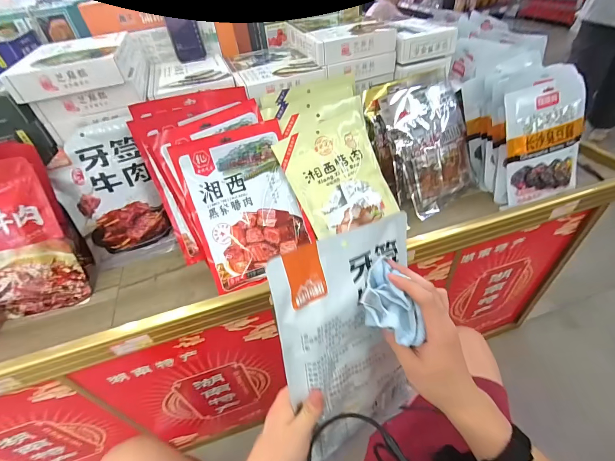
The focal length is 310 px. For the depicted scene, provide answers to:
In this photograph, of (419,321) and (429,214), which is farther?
(429,214)

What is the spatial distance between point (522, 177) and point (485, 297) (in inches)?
18.21

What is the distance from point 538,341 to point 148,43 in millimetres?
1791

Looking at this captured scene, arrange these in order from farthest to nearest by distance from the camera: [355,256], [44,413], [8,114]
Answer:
[44,413] → [8,114] → [355,256]

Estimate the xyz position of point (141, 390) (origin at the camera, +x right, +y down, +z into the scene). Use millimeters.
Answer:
(-544, 522, 1016)

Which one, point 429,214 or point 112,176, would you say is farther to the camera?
point 429,214

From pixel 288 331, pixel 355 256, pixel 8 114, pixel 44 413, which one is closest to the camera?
pixel 288 331

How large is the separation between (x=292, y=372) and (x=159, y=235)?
50.9cm

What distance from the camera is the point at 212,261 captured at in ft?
2.000

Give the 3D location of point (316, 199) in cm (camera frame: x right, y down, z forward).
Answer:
(1.9, -6.5, 64.0)

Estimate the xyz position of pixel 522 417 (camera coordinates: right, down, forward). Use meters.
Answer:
(0.917, 0.795, 1.321)

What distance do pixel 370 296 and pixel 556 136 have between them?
0.576 metres

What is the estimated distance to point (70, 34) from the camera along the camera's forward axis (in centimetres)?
73.3

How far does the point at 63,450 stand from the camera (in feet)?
2.646

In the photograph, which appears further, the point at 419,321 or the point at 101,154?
the point at 101,154

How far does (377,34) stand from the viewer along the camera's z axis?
25.39 inches

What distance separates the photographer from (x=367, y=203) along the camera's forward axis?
662 mm

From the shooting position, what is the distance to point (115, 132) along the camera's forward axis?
1.951 feet

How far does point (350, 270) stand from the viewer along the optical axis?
14.49 inches

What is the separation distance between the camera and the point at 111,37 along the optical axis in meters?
0.663

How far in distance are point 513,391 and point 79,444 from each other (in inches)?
63.31

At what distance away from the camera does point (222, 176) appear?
615mm

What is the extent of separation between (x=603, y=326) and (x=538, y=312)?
0.202 m
